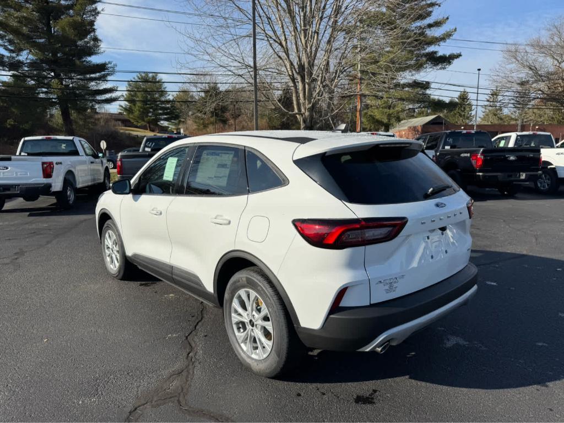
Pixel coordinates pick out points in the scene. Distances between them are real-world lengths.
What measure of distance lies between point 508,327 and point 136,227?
3699mm

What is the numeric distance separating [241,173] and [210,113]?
18573 mm

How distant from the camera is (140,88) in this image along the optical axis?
66.8 m

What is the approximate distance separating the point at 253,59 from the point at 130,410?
1680 centimetres

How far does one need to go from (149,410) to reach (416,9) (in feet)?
59.1

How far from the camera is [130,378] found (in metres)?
3.00

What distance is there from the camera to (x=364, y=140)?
2.97 m

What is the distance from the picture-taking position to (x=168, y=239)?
12.5ft

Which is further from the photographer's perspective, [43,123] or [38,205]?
[43,123]

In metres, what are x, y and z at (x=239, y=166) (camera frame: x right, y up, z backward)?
(-0.33, 0.35, -3.24)

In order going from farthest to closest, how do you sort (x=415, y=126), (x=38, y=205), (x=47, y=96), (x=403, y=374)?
(x=415, y=126), (x=47, y=96), (x=38, y=205), (x=403, y=374)

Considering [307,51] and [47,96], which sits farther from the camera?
[47,96]

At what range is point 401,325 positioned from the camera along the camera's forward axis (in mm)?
2580

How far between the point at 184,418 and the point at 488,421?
1837 mm

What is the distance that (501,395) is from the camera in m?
2.75

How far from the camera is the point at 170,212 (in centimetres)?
376

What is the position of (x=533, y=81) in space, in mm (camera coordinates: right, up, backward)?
(28138, 14516, -46719)

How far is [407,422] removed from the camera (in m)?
2.51

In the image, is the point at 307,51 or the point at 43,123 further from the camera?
the point at 43,123

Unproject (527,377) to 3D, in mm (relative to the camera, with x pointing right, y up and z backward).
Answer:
(1741, -1172, -2955)

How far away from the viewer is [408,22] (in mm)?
16375

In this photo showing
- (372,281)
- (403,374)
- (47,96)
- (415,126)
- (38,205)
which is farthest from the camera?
(415,126)

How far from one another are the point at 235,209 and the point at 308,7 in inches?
616
